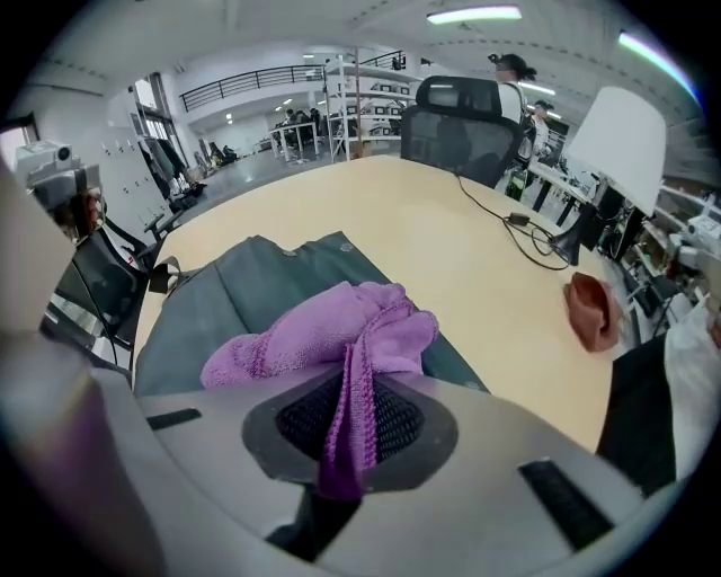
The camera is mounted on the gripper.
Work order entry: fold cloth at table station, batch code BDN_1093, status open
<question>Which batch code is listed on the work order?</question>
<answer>The batch code listed is BDN_1093.</answer>
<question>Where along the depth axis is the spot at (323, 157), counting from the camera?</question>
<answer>120.1 inches</answer>
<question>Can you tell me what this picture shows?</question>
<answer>A gripper holds a purple cloth above a dark green sheet of fabric on a light wooden-looking table, with a lamp, office chairs and people in a large workspace behind it.</answer>
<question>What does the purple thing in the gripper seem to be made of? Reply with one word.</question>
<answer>Fabric</answer>
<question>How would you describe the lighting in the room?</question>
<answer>Bright, with overhead strip lights</answer>
